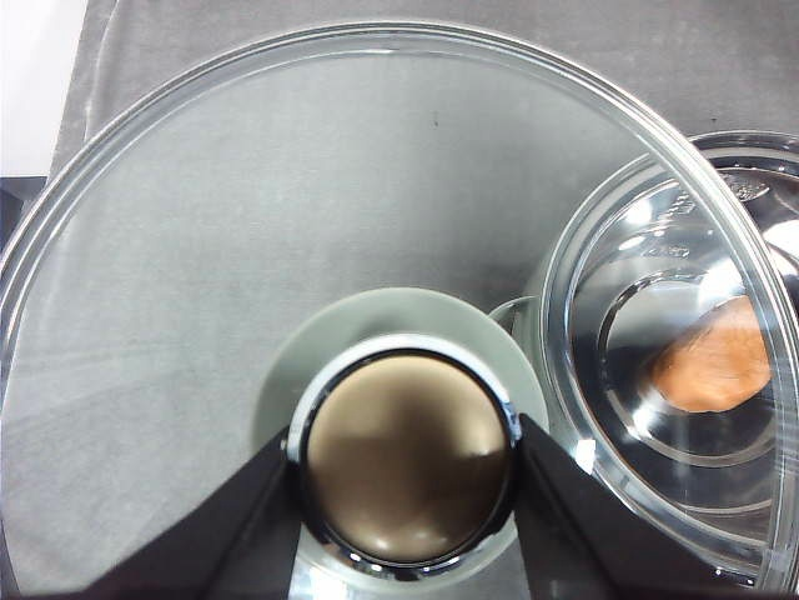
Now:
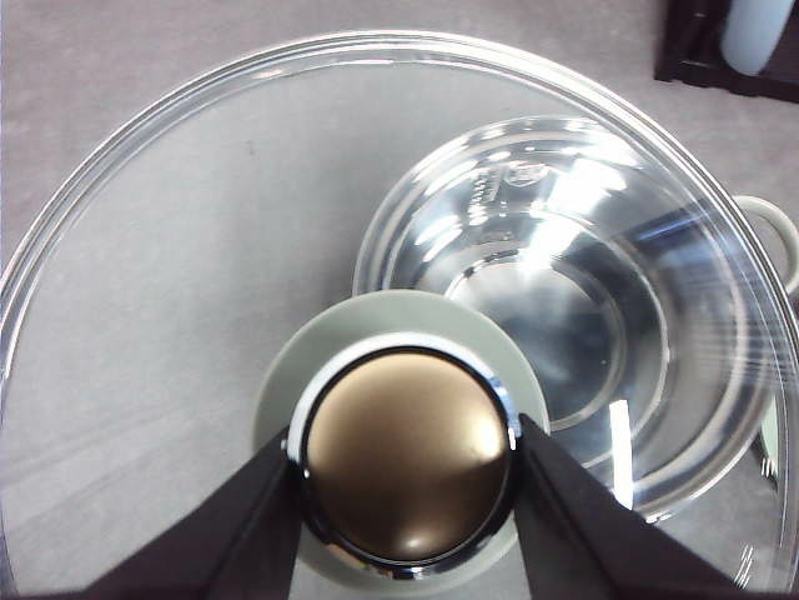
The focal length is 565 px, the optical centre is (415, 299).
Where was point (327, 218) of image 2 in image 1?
[500, 201]
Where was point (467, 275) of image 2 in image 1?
[643, 285]
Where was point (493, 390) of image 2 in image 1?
moved
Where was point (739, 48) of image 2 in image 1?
out of view
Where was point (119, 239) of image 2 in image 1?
[299, 184]
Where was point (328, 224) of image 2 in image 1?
[500, 208]
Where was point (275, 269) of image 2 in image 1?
[439, 242]
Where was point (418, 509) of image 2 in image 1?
moved
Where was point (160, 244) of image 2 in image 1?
[335, 196]
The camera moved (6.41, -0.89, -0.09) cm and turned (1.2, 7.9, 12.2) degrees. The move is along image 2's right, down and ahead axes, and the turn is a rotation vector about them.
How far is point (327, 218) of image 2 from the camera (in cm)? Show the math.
Same point in image 1: (500, 201)
Lens distortion: small
With the camera's turn undone = (500, 201) rotated by (-1.2, -7.9, -12.2) degrees = (401, 207)
Disparity in x = 401 - 327 = 74 px
Pixels from centre = 401 - 415 = -14 px
Depth = (focal length * move right - pixels from centre * move ahead) / disparity = (565 * 6.41 - (-14) * (-0.09)) / 74 = (3621.65 - 1.26) / 74 = 3620.39 / 74 = 48.9 cm
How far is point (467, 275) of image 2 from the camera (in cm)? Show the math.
Same point in image 1: (643, 285)
Lens distortion: small
With the camera's turn undone = (643, 285) rotated by (-1.2, -7.9, -12.2) degrees = (551, 259)
Disparity in x = 551 - 467 = 84 px
Pixels from centre = 551 - 415 = 136 px
Depth = (focal length * move right - pixels from centre * move ahead) / disparity = (565 * 6.41 - 136 * (-0.09)) / 84 = (3621.65 - (-12.24)) / 84 = 3633.89 / 84 = 43.3 cm
